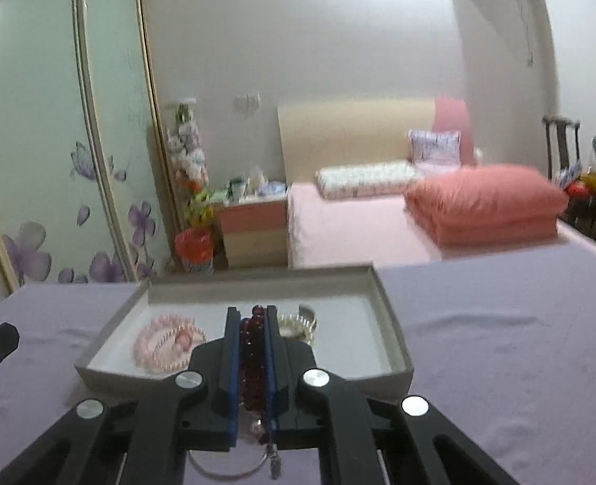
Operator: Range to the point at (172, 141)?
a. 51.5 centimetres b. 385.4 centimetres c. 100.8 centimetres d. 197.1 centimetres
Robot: d
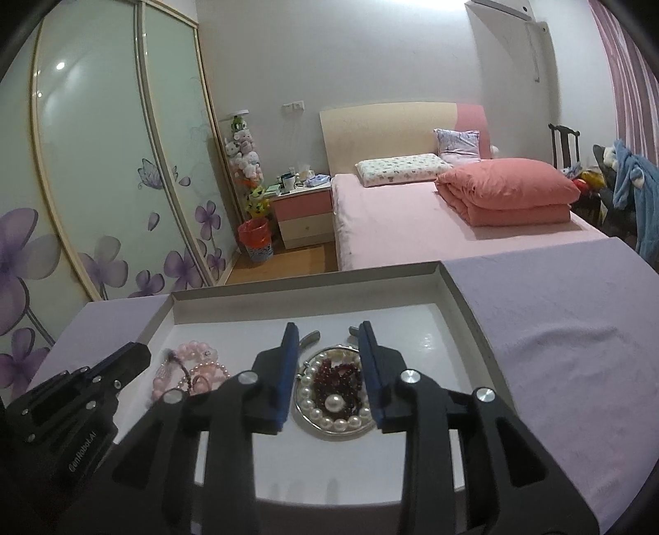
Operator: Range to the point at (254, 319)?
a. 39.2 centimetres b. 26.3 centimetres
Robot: b
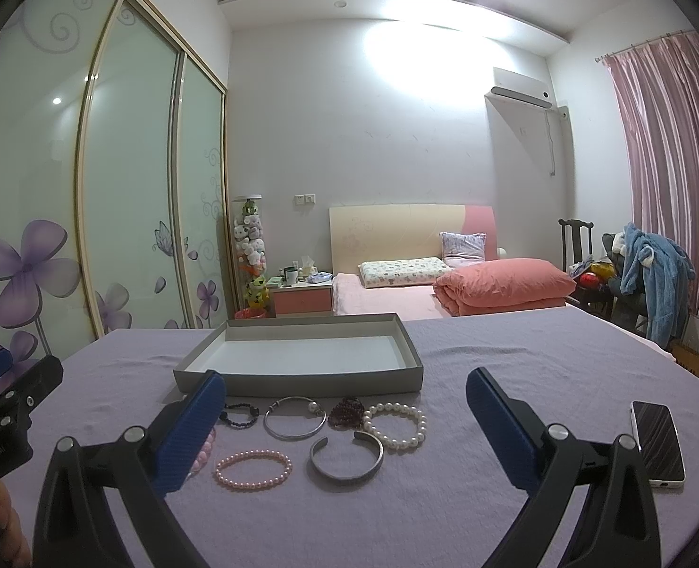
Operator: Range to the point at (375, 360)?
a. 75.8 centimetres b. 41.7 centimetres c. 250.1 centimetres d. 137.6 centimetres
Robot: b
